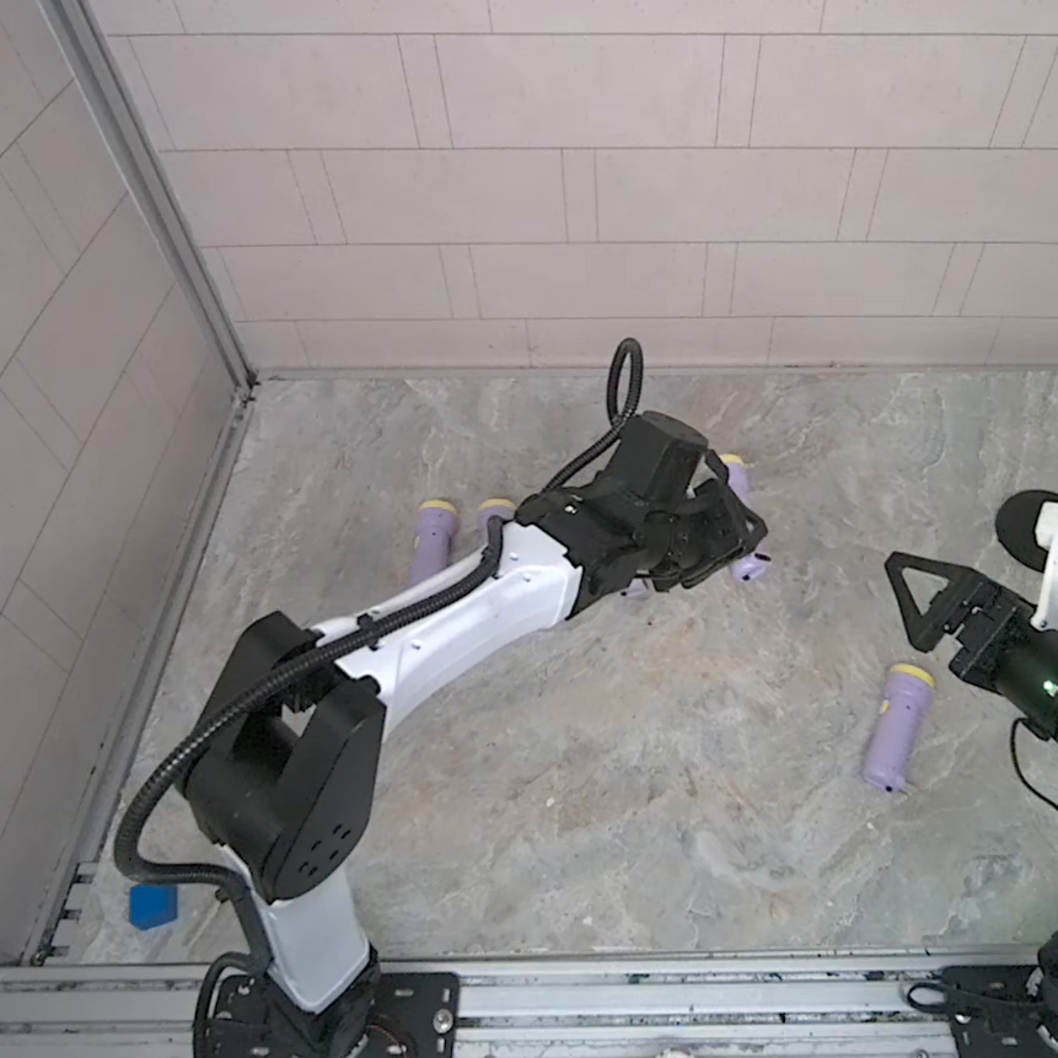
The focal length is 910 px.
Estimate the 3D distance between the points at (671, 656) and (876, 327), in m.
0.536
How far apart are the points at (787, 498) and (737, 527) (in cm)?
36.1
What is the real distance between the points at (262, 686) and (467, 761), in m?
0.484
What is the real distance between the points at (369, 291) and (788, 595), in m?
0.641
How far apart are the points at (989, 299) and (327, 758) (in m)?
1.004
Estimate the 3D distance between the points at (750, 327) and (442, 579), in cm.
74.7
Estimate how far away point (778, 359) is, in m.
1.233
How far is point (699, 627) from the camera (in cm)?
97.4
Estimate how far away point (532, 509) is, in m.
0.636
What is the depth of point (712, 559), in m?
0.753
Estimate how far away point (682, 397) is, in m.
1.186
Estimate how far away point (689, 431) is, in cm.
69.5
